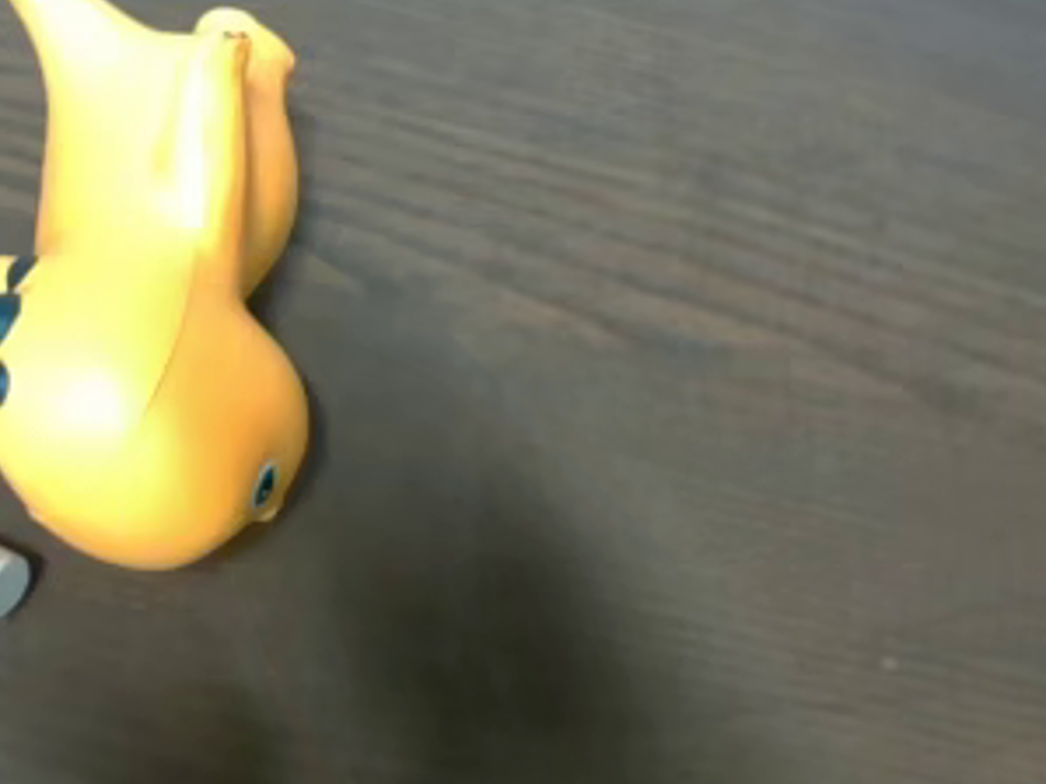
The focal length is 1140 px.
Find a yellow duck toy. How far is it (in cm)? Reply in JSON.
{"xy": [141, 379], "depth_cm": 21.6}
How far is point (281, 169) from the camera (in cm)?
27.9
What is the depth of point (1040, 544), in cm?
30.6
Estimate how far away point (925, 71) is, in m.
0.390
